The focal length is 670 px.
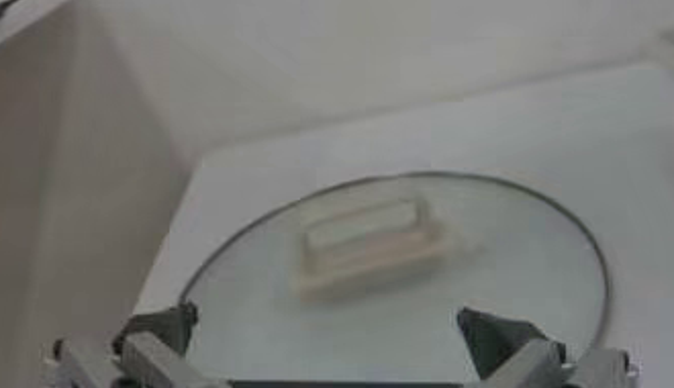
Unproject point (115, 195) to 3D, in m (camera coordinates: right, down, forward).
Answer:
(-0.254, 0.001, 0.757)

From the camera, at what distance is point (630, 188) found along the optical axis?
481 mm

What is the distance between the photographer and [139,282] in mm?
815

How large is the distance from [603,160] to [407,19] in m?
0.237

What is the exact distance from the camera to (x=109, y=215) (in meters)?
0.770

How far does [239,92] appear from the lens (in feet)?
2.277

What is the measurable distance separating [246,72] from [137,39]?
0.115 meters

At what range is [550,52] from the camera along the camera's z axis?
0.664m

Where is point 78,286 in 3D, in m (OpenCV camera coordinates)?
(-0.320, 0.114, 0.822)

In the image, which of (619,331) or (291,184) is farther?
(291,184)

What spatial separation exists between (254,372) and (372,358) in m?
0.070

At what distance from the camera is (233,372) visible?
40.2cm

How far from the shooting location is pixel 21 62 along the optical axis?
0.680 metres

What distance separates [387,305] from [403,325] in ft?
0.077

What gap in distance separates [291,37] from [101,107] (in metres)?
0.220

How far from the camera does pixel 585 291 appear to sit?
0.401m

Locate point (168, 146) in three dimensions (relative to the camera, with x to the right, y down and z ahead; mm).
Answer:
(-185, -53, 726)

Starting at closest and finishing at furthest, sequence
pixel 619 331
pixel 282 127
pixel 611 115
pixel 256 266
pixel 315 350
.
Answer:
pixel 619 331 < pixel 315 350 < pixel 256 266 < pixel 611 115 < pixel 282 127

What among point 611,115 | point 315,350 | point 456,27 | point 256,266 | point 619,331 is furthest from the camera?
point 456,27

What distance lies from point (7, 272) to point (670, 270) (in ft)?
2.398

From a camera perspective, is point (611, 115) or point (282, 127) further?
point (282, 127)

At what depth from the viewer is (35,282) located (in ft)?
2.691

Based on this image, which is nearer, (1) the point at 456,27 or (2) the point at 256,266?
(2) the point at 256,266
